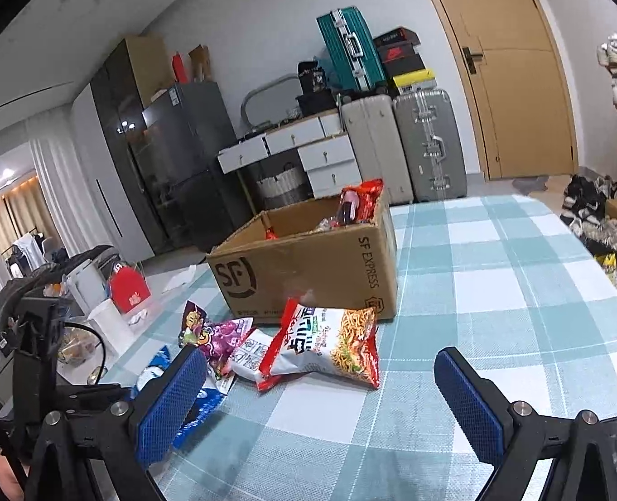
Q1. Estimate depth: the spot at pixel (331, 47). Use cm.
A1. 157.3

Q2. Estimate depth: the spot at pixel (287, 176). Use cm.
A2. 212.2

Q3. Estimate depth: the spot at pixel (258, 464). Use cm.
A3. 17.6

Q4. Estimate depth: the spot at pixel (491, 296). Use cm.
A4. 26.0

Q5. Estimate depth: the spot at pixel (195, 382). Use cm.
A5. 9.0

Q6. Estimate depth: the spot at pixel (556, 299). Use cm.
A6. 20.8

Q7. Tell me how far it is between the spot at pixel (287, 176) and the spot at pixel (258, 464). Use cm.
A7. 209.1

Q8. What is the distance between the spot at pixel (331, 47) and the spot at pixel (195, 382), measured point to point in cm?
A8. 210.6

